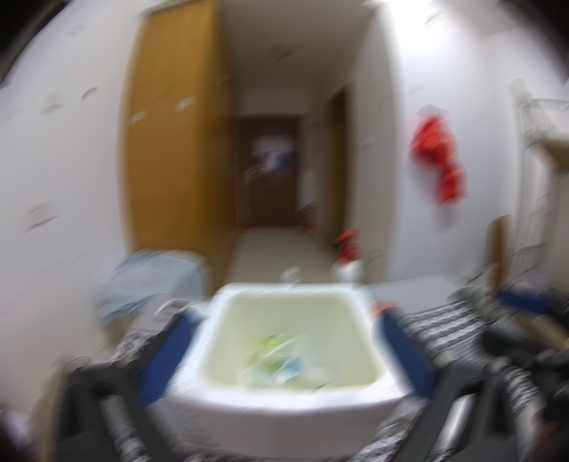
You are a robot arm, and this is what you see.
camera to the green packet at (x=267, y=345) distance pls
25.6 cm.
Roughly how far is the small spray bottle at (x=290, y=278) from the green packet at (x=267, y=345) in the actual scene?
15.6 cm.
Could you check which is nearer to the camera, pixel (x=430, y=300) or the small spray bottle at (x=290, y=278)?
The small spray bottle at (x=290, y=278).
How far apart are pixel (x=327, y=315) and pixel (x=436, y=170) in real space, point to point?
152.9 cm.
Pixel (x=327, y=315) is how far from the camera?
26.8 cm.
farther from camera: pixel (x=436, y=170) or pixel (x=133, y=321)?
Pixel (x=436, y=170).
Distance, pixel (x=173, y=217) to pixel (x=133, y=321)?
69.7 cm.
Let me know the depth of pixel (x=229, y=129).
227.2 cm.
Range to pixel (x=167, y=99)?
99.9 cm.
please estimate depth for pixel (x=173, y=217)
127.6 cm.
